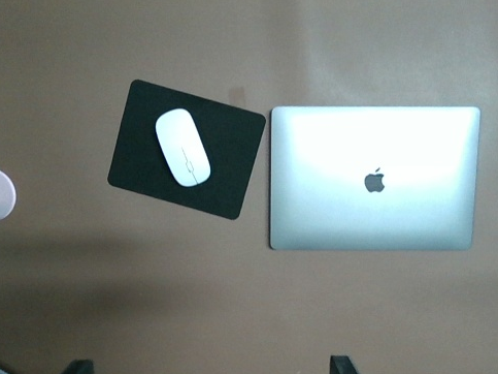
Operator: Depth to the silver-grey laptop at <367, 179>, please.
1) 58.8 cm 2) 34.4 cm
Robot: 1) 58.8 cm
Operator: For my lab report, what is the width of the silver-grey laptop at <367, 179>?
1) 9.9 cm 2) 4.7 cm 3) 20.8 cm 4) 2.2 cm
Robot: 3) 20.8 cm
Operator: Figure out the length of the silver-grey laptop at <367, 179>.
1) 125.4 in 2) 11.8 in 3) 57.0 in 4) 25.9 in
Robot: 2) 11.8 in
